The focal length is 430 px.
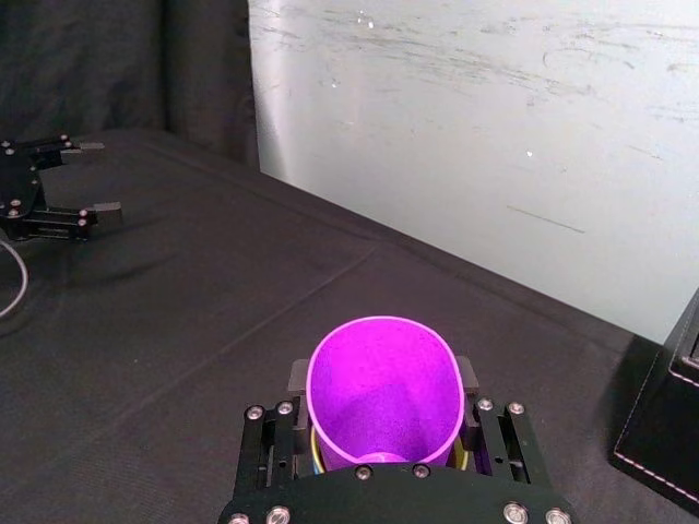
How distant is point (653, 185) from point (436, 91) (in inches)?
13.28

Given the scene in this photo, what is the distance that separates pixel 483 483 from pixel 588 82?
0.576m

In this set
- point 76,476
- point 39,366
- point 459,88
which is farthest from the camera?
point 459,88

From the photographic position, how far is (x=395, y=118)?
2.480 ft

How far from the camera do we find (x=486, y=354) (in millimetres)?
345

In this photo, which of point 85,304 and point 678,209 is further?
point 678,209

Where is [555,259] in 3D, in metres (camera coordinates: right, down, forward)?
(0.310, -0.015, 0.658)

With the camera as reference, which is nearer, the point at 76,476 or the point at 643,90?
the point at 76,476

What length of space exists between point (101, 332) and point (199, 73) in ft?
2.112

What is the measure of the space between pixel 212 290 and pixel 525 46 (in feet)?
1.678

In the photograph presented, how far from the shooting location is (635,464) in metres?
0.256

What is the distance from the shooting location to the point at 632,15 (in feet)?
1.589

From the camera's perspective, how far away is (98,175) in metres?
0.602

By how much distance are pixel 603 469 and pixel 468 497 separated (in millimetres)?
207

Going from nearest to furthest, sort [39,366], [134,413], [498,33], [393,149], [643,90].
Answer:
[134,413], [39,366], [643,90], [498,33], [393,149]

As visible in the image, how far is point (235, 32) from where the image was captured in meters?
0.765

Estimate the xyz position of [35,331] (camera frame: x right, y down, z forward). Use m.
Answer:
(-0.257, 0.050, 0.344)

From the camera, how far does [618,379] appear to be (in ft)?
1.076

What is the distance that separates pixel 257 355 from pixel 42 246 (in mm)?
291

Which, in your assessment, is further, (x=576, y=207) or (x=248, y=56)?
(x=248, y=56)

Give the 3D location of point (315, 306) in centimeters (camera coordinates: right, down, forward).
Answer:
(-3.5, 3.3, 38.6)

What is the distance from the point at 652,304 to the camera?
0.589 meters

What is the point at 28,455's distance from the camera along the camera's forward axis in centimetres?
25.7
